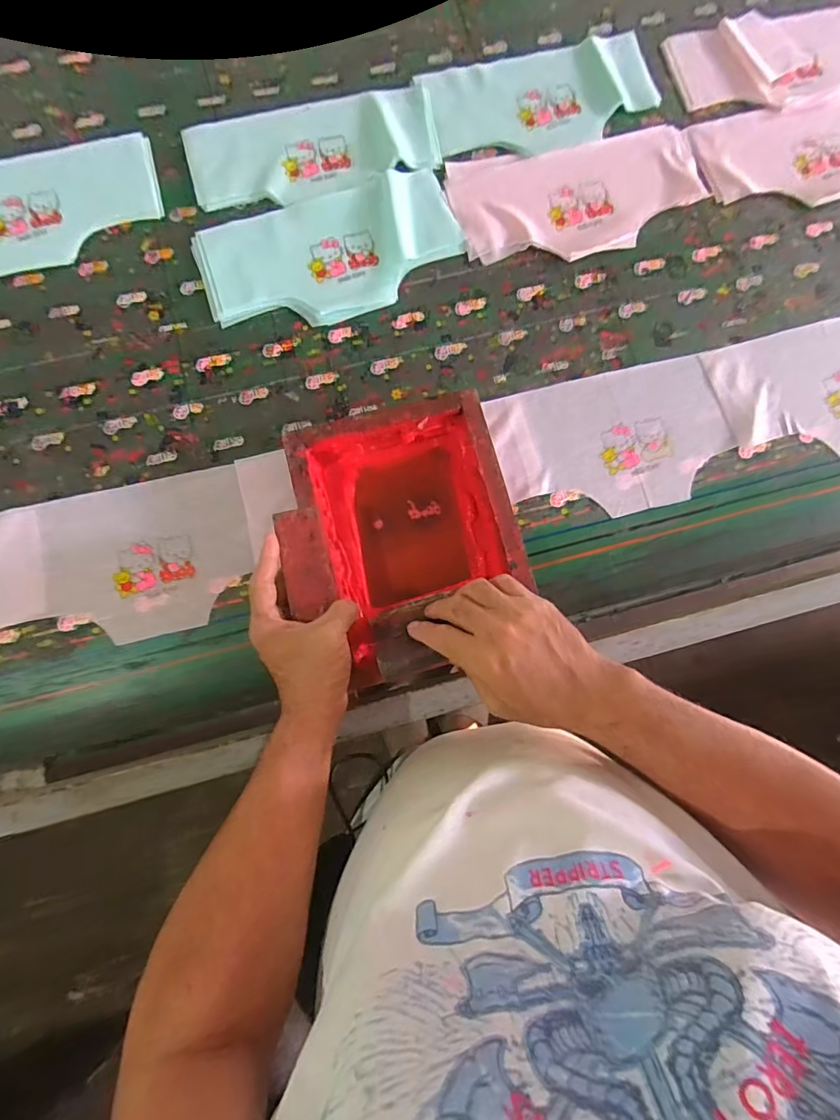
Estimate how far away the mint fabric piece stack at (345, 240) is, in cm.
58.5
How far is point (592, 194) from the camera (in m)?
0.605
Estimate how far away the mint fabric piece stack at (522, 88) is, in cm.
63.1
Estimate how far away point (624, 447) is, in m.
0.548
